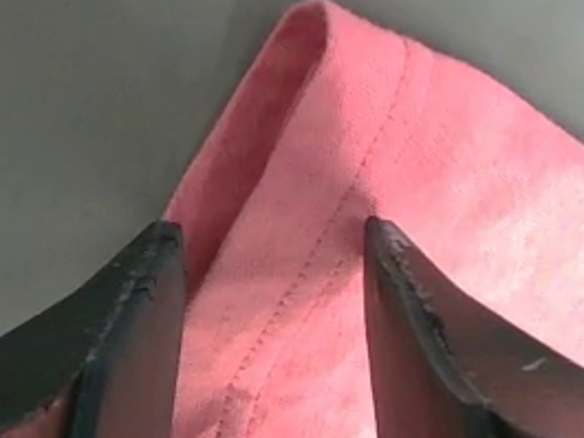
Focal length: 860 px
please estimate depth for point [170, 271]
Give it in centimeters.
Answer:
13.0cm
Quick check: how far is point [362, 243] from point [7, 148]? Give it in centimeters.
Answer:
6.3cm
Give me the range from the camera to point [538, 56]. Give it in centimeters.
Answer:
16.9cm
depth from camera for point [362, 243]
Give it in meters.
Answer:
0.154m
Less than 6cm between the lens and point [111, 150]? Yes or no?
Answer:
No
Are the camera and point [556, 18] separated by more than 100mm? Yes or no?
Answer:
Yes
